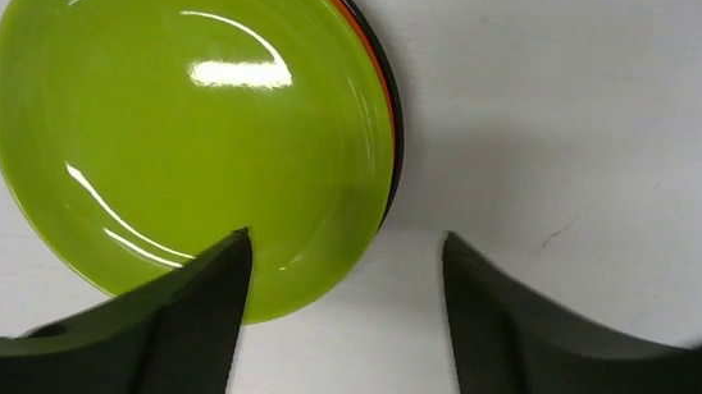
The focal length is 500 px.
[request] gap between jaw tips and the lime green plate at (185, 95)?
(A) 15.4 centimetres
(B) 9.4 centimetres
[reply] B
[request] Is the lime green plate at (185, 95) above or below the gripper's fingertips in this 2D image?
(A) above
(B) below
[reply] A
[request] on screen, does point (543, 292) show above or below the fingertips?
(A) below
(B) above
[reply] A
